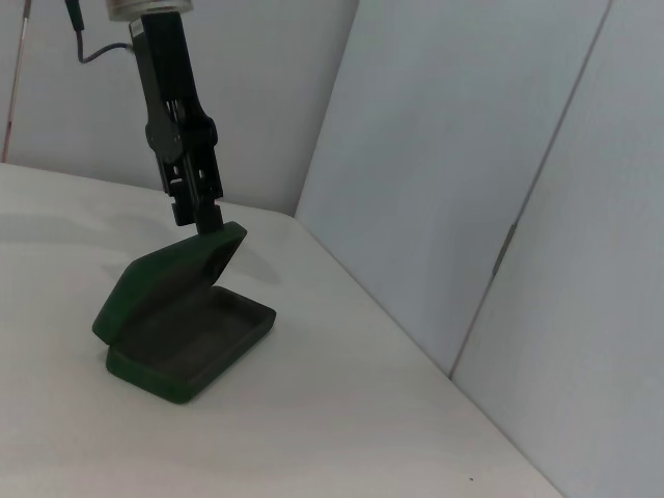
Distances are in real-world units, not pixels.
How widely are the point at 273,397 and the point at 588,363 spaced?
232 mm

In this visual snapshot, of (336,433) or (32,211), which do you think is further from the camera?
(32,211)

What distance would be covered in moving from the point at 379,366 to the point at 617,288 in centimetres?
22.1

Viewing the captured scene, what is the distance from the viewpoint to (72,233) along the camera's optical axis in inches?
24.51

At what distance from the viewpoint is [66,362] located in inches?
16.54

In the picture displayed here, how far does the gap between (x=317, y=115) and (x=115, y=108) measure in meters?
0.276

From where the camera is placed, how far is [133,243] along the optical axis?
651mm

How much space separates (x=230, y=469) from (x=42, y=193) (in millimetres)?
451

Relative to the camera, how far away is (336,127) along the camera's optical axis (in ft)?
2.757

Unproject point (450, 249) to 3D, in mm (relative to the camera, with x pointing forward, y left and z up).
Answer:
(607, -108, 1)

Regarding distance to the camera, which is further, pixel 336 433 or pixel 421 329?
pixel 421 329

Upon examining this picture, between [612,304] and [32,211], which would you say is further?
[32,211]

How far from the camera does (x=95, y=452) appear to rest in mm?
353

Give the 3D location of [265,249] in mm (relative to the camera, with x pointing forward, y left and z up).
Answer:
(768, 90, 1)

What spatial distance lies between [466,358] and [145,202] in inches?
17.20

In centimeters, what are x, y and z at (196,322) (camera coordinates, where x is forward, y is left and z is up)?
(51.6, 11.6, -5.9)

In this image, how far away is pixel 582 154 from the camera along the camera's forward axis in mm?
491

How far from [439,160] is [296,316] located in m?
0.215

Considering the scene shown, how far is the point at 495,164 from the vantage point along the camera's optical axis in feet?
1.873

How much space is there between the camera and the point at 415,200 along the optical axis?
664 millimetres

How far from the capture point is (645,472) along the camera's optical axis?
0.412 metres
